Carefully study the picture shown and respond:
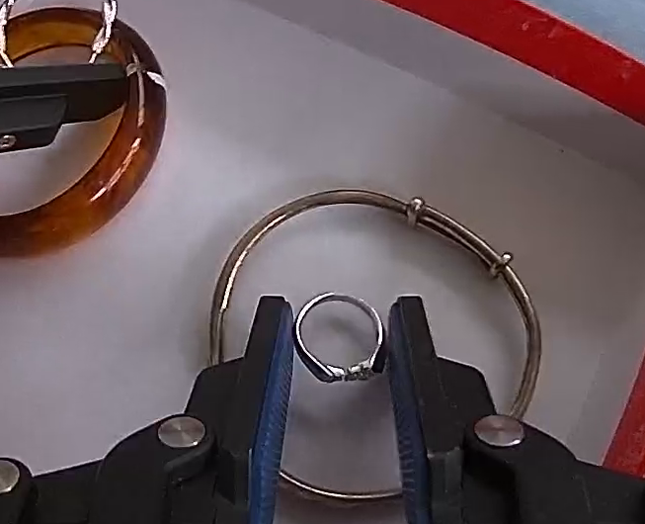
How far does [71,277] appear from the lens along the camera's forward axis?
135 mm

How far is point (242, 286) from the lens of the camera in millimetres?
132

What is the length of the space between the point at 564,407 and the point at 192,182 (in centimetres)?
9.6

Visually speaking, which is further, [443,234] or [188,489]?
[443,234]

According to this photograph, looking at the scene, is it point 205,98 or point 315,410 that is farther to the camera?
point 205,98

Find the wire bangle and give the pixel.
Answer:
(378,198)

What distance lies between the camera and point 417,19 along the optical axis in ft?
0.42

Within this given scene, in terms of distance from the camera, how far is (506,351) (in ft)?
0.40

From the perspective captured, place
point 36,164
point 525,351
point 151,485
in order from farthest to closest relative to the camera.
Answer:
point 36,164
point 525,351
point 151,485

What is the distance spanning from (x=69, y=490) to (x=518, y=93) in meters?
0.12

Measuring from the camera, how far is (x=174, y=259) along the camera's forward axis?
13.5cm

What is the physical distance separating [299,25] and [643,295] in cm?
10.5

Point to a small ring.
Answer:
(341,336)

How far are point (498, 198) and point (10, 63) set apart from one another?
132 millimetres

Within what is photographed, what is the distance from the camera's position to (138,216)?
0.453 ft

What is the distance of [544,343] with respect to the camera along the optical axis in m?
0.12

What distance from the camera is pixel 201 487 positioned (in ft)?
0.24

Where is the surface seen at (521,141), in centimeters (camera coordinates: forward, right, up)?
(13.2, 4.5, 2.7)

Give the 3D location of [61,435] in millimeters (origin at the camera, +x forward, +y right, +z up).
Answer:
(125, -58, -41)
